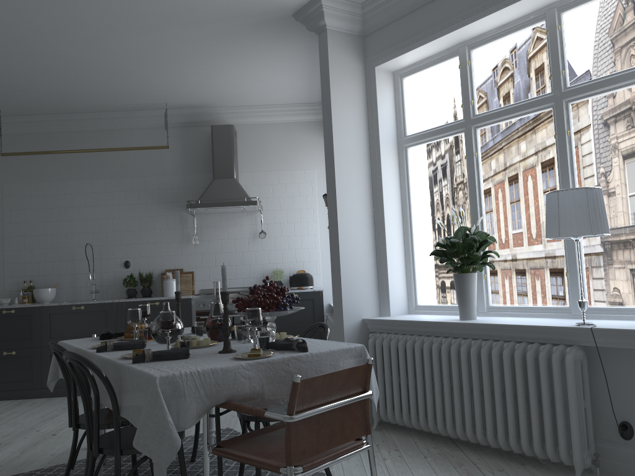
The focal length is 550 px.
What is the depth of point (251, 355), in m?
2.49
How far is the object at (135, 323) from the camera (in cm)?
327.8
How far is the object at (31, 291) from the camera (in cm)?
670.6
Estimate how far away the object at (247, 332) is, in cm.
334.1
